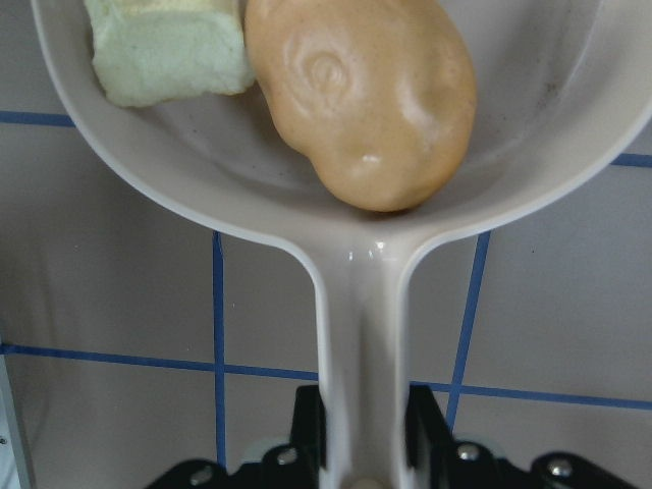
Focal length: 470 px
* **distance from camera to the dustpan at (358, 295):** 15.0 centimeters
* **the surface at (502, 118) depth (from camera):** 19.8 centimeters
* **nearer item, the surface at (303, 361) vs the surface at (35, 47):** The surface at (35, 47)
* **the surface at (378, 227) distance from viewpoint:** 15.7 centimeters
